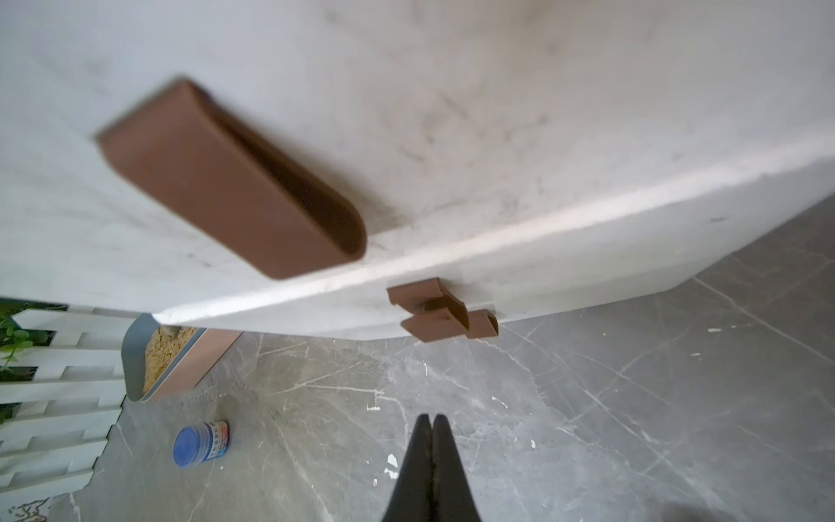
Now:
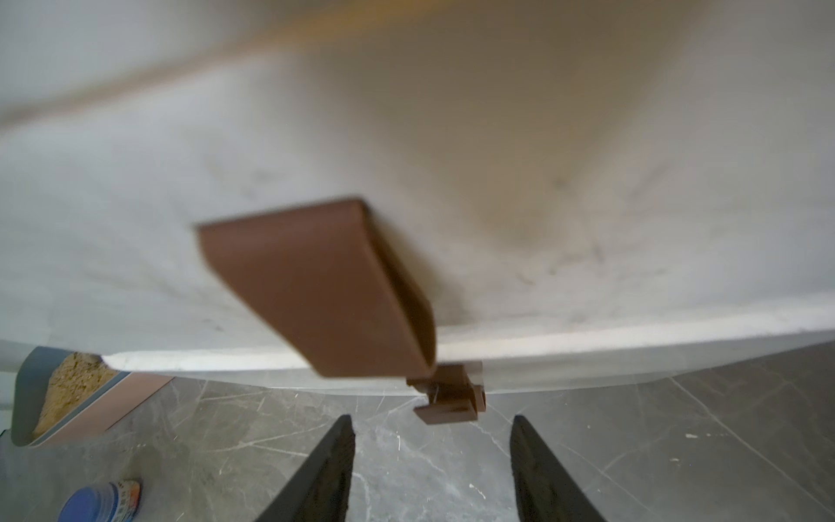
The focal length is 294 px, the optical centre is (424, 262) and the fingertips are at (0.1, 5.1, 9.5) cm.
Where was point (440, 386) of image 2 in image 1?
[425, 304]
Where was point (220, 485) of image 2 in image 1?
[286, 418]
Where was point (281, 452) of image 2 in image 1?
[328, 388]
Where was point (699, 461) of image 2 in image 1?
[722, 353]
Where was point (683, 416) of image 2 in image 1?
[706, 312]
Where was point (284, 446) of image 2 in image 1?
[330, 383]
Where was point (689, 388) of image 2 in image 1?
[712, 283]
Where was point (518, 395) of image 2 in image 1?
[535, 319]
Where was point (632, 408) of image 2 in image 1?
[649, 311]
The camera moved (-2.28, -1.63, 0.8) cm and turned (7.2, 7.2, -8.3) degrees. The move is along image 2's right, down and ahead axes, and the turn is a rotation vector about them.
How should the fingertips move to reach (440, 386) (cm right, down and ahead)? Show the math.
Match in image 1: (425, 304)
Lens distortion: small
With the camera's turn undone = (425, 304) rotated by (-7.2, -7.2, 8.3) degrees = (378, 340)
Disparity in x = 378 − 440 = -62 px
Pixels from centre = 378 − 424 = -46 px
Depth = (focal length × move right − pixels from centre × move ahead) ÷ disparity = (294 × (-2.28) − (-46) × 0.8) ÷ (-62) = (-670.32 − (-36.8)) ÷ (-62) = -633.52 ÷ (-62) = 10.2 cm
Right of the camera ≈ 0.6 cm
Down from the camera ≈ 4.0 cm
Offset = (right, down, depth) − fingertips = (0.6, 4.0, 10.2) − (0.1, 5.1, 9.5) = (0.5, -1.1, 0.7) cm
Between the fingers? maybe
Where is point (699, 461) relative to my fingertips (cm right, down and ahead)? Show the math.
Match in image 1: (722, 353)
Lens distortion: small
With the camera's turn undone = (722, 353) rotated by (-7.2, -7.2, 8.3) degrees = (651, 421)
Disparity in x = 651 − 699 = -48 px
Pixels from centre = 651 − 424 = 227 px
Depth = (focal length × move right − pixels from centre × move ahead) ÷ disparity = (294 × (-2.28) − 227 × 0.8) ÷ (-48) = (-670.32 − 181.6) ÷ (-48) = -851.92 ÷ (-48) = 17.7 cm
Right of the camera ≈ 16.6 cm
Down from the camera ≈ 11.2 cm
Offset = (right, down, depth) − fingertips = (16.6, 11.2, 17.7) − (0.1, 5.1, 9.5) = (16.5, 6.1, 8.2) cm
Between the fingers? no
